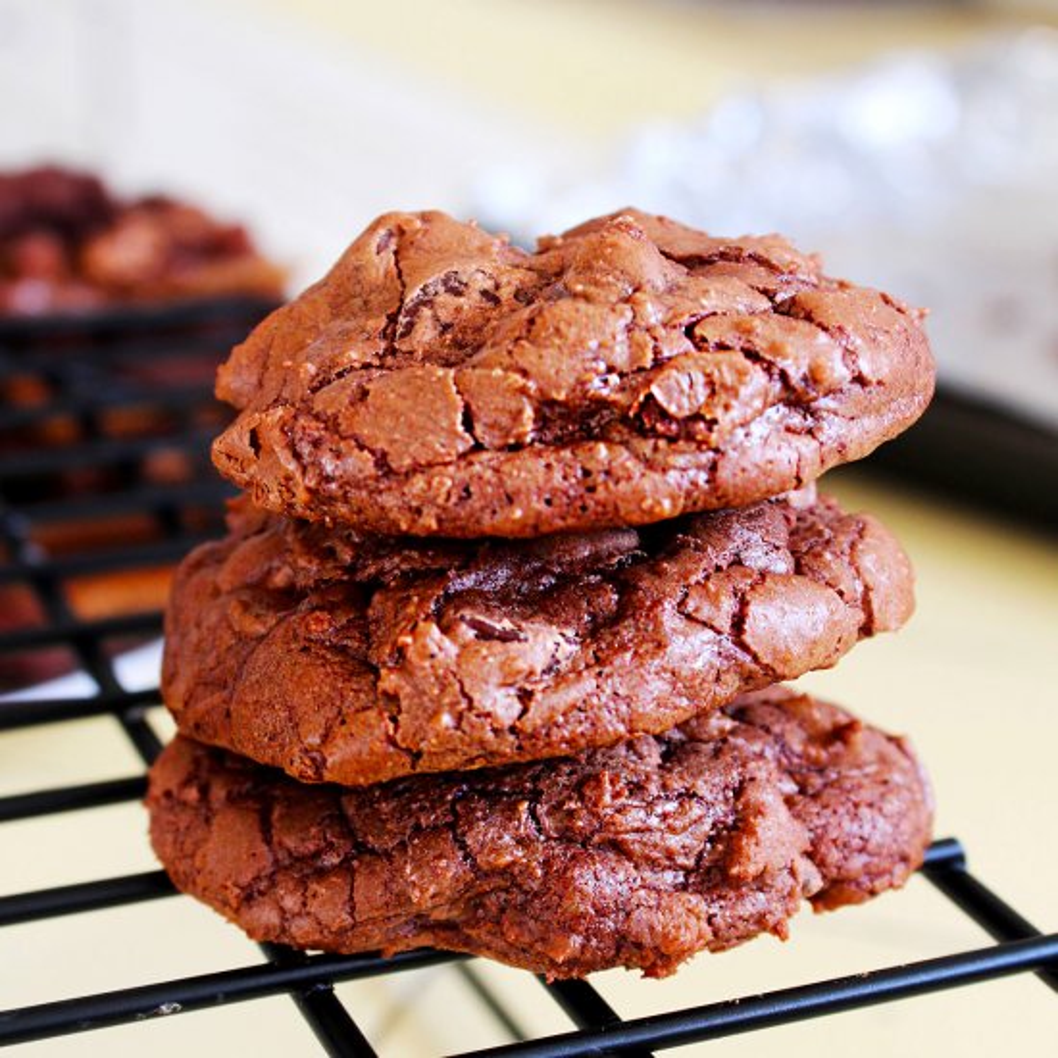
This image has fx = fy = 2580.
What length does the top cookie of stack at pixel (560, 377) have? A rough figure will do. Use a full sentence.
Measured end to end, the top cookie of stack at pixel (560, 377) is approximately 69 millimetres.

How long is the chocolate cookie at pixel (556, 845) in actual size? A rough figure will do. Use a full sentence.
Measured end to end, the chocolate cookie at pixel (556, 845) is approximately 80 millimetres.

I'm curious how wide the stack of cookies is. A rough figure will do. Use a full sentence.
The width across the stack of cookies works out to 86 millimetres.

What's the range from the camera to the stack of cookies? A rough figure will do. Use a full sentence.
Measured from the camera, the stack of cookies is 259 millimetres away.

